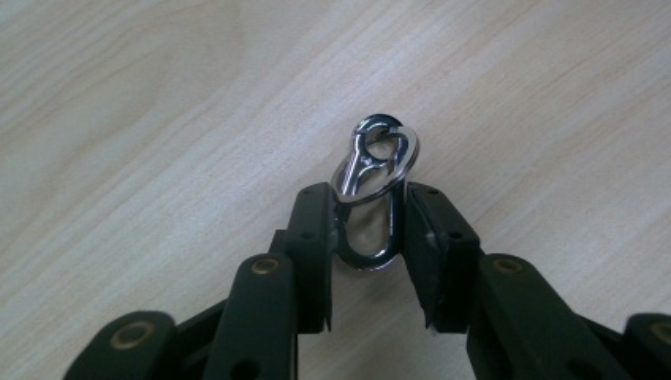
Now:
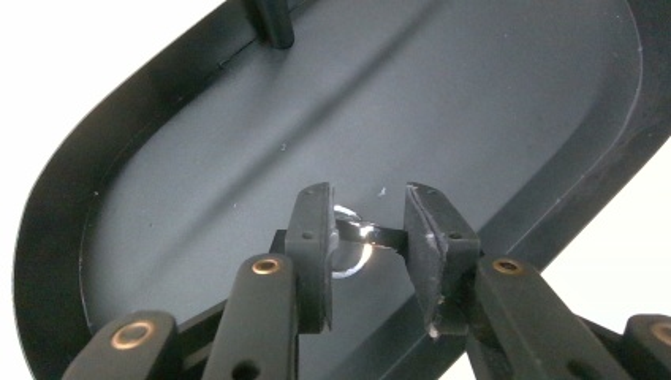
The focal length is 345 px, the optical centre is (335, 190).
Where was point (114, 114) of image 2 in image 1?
out of view
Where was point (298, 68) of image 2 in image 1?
out of view
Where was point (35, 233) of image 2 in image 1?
out of view
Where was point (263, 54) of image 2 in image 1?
out of view
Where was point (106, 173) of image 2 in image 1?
out of view
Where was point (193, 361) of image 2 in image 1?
on the gripper
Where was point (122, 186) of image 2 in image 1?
out of view
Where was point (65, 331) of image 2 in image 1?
out of view
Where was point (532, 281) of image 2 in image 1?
on the gripper
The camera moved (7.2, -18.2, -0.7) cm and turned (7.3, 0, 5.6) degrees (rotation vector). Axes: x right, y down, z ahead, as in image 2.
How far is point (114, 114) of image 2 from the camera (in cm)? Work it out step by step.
In image 1: out of view, so can't triangulate
Estimated depth ≈ 13.8 cm
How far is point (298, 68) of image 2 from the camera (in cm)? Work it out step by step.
In image 1: out of view, so can't triangulate
Estimated depth ≈ 16.3 cm
